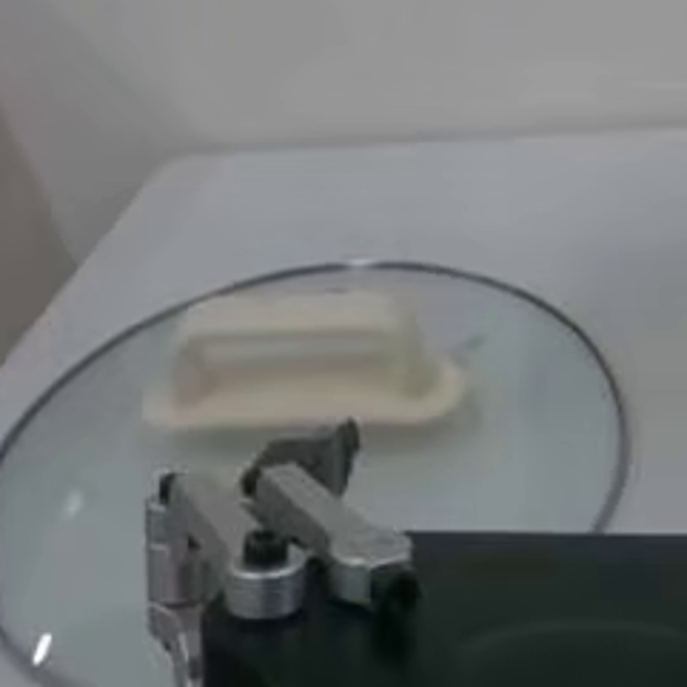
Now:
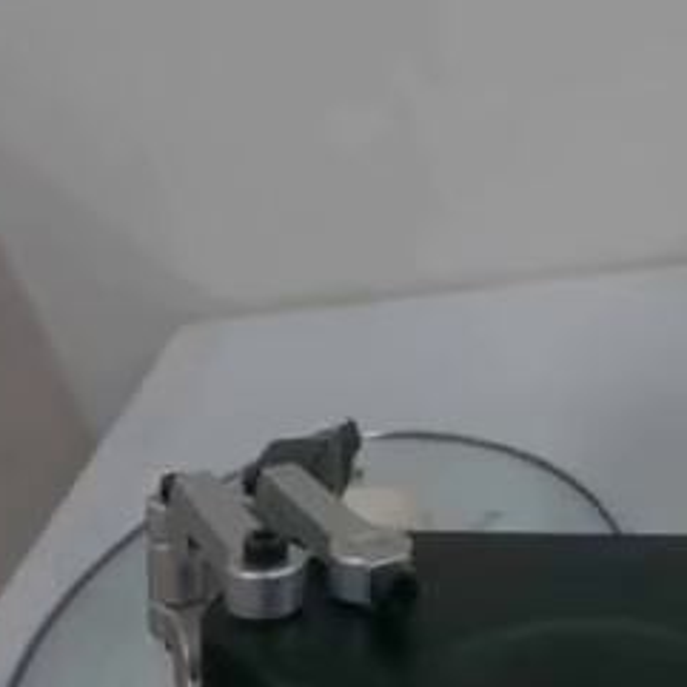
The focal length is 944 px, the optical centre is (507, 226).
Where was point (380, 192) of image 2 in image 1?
[376, 31]
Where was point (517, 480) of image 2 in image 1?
[500, 309]
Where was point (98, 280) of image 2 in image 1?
[82, 106]
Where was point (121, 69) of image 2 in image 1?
out of view
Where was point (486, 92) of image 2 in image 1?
out of view
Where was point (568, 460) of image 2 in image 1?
[554, 296]
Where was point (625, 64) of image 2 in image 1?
out of view
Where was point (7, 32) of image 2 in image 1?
out of view
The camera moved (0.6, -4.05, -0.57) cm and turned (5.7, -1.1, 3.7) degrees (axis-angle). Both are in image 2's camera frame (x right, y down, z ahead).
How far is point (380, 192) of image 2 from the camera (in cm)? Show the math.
Match in image 1: (376, 31)
Lens distortion: small
Corrected for the turn = (376, 31) rotated by (-5.7, 1.1, -3.7) degrees = (387, 136)
Disparity in y = 136 - 192 = -56 px
Pixels from centre = 136 - 226 = -90 px
Depth = (focal length * move down - pixels from centre * move ahead) / disparity = (944 * (-4.05) - (-90) * (-0.57)) / (-56) = (-3823.2 - 51.3) / (-56) = -3874.5 / (-56) = 69.2 cm
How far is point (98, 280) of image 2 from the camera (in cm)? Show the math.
Match in image 1: (82, 106)
Lens distortion: small
Corrected for the turn = (82, 106) rotated by (-5.7, 1.1, -3.7) degrees = (102, 228)
Disparity in y = 228 - 280 = -52 px
Pixels from centre = 228 - 226 = 2 px
Depth = (focal length * move down - pixels from centre * move ahead) / disparity = (944 * (-4.05) - 2 * (-0.57)) / (-52) = (-3823.2 - (-1.14)) / (-52) = -3822.06 / (-52) = 73.5 cm
